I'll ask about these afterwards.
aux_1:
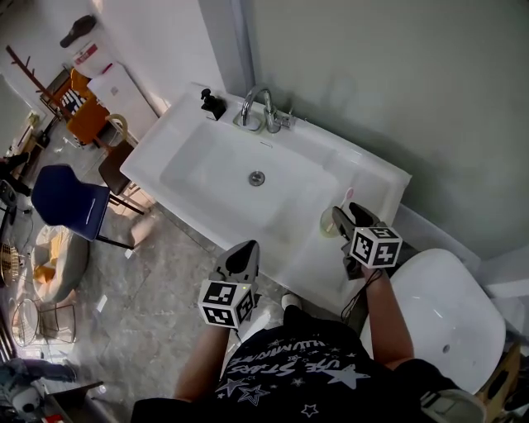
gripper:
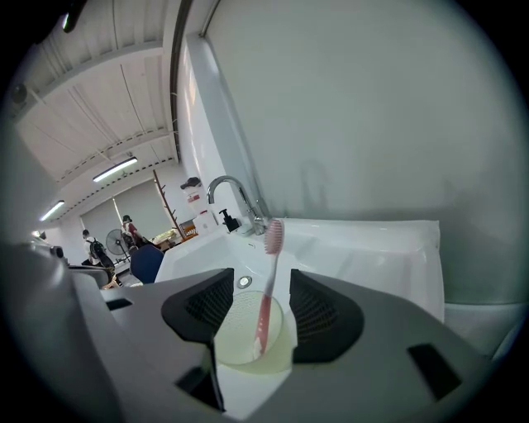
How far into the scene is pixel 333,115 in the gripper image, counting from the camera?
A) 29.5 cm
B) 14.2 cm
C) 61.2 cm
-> A
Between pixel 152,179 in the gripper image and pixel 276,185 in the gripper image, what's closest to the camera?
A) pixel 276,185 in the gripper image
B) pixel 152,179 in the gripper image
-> A
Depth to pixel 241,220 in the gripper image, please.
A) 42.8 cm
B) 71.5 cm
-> B
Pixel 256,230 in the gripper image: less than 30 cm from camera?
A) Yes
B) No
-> B
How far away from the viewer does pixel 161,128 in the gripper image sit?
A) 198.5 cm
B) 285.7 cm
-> A
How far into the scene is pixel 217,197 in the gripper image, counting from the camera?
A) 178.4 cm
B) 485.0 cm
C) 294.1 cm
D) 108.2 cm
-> D
